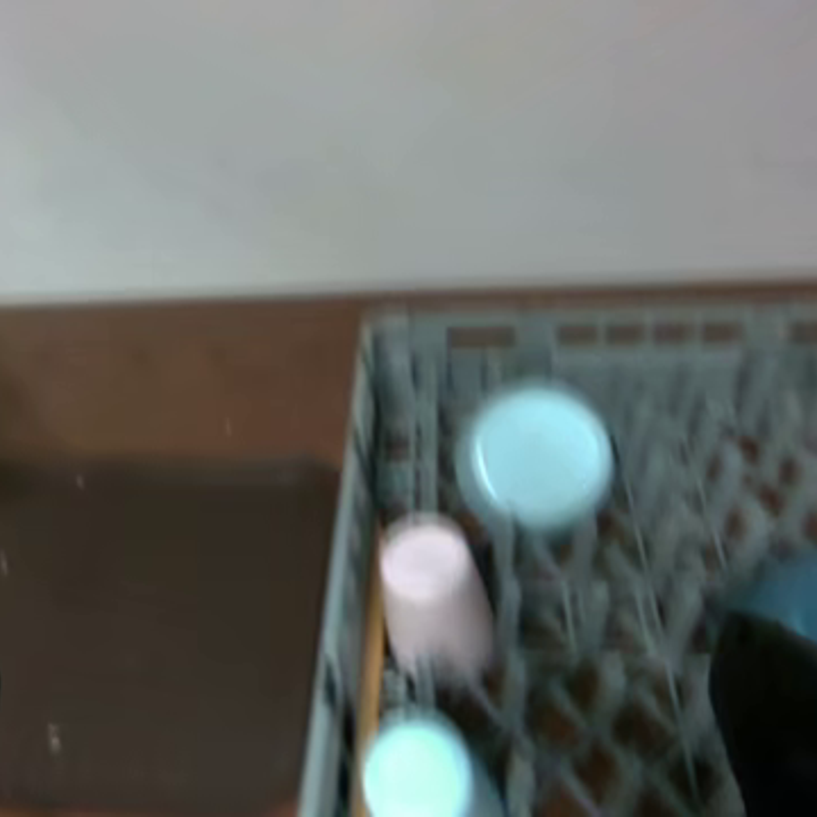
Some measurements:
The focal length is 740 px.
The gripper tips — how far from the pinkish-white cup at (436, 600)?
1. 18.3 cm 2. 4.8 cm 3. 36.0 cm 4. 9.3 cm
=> 3
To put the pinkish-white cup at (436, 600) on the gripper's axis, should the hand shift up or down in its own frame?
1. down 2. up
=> 1
